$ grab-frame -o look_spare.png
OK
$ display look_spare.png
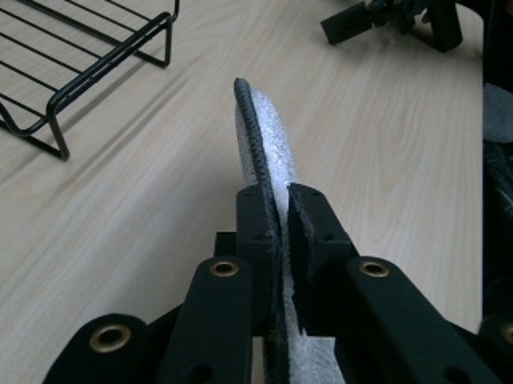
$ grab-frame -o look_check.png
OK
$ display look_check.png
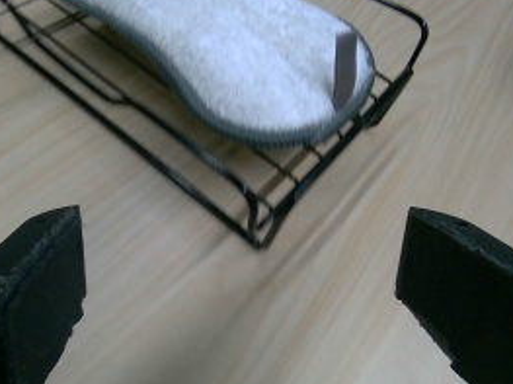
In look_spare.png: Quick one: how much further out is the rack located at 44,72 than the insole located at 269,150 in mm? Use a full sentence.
The additional distance from the camera to the rack located at 44,72, beyond the insole located at 269,150, is 98 mm.
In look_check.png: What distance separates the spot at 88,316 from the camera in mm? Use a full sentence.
The spot at 88,316 is at a depth of 155 mm.
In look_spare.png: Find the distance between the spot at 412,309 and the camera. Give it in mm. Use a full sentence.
The distance between the camera and the spot at 412,309 comes out to 60 mm.
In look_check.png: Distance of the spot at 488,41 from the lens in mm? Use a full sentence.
From the lens, the spot at 488,41 is about 336 mm away.
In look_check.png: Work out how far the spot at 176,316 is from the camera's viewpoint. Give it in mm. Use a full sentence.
The camera depth at the spot at 176,316 is 164 mm.
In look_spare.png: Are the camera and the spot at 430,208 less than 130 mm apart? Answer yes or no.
no
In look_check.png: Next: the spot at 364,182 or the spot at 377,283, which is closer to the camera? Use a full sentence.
Measured from the camera, the closer of the spot at 364,182 and the spot at 377,283 is the spot at 377,283.
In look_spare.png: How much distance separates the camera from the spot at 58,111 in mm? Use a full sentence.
The picture puts the spot at 58,111 at a depth of 171 mm.
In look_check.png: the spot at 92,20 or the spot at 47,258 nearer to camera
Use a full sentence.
The spot at 92,20 and the spot at 47,258 differ in depth, and the closer of them is the spot at 47,258.
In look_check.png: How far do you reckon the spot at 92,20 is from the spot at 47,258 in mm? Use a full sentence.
The 3D distance between the spot at 92,20 and the spot at 47,258 comes to 226 mm.
